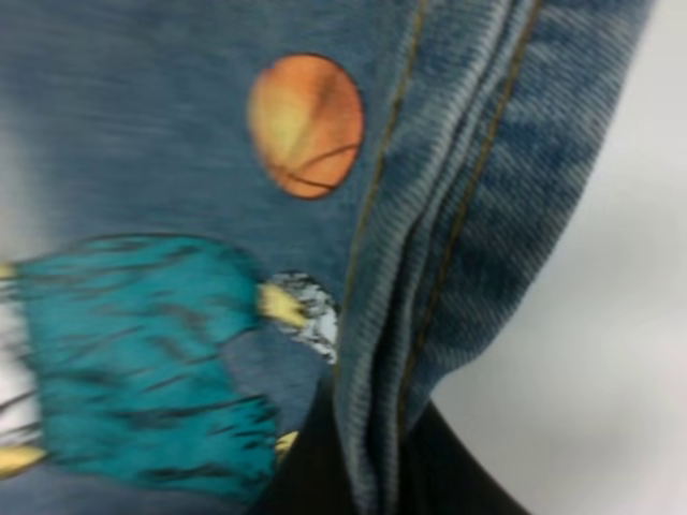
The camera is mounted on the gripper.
Input: Where along the depth axis is pixel (655, 116), counting from the camera?
Output: 219 mm
